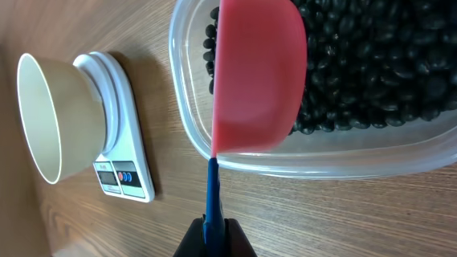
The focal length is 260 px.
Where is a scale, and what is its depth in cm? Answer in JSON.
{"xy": [120, 164], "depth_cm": 37.4}
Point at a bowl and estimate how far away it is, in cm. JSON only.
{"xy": [61, 105], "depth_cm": 27.7}
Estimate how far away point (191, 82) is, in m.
0.18
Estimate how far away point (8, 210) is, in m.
0.89
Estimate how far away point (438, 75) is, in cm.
11.6
